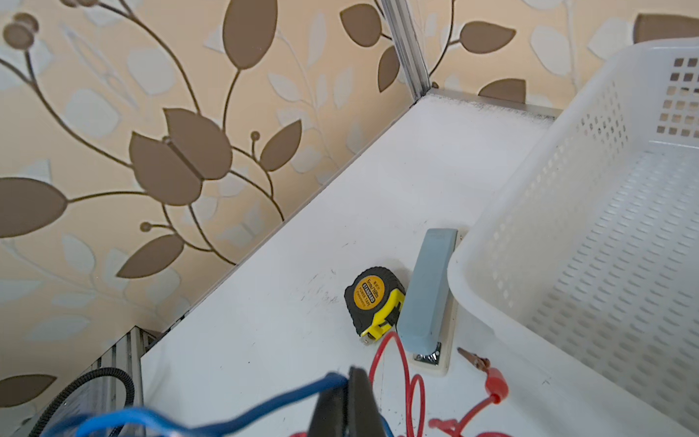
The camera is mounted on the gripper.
Find the depth of pixel (x=506, y=433). Use meters. Answer in JSON. -> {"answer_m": 0.291}
When you look at this picture and think about how far things are from the camera, which would you say is nearer, pixel (x=32, y=254) or pixel (x=468, y=284)? Answer in JSON. -> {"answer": "pixel (x=468, y=284)"}
Give the depth of pixel (x=629, y=59) relative to the camera. Use meters. Answer in JSON. -> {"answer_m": 0.348}
Estimate the distance from the camera to pixel (x=584, y=173). Use meters. Answer in JSON. -> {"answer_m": 0.355}
How far is pixel (x=282, y=31) from where the picture was taken? Use meters. Answer in JSON. -> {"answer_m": 0.544}
